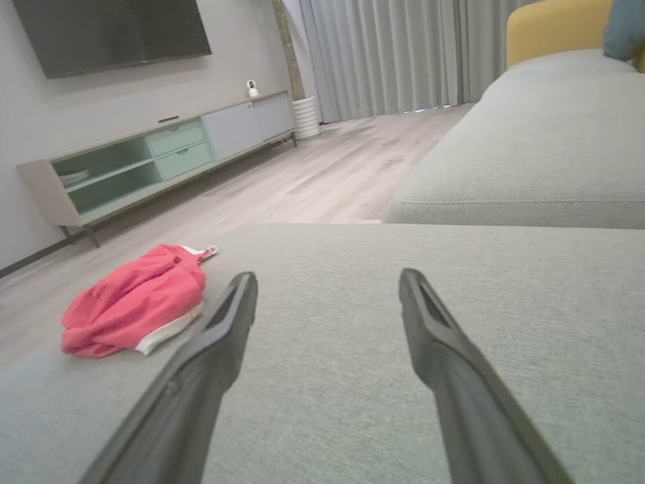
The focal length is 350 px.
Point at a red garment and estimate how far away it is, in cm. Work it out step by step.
Position in the image: (140, 300)
Opposite edges: (68, 353), (200, 266)
Span in pixels = √((200 - 68)² + (353 - 266)²) = 158 px
Actual span ≈ 15.0 cm
Depth = focal length · actual span / span in pixels = 350 · 15.0 / 158 = 33.2 cm
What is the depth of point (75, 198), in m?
1.86
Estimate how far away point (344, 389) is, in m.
0.23
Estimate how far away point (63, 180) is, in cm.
178.9
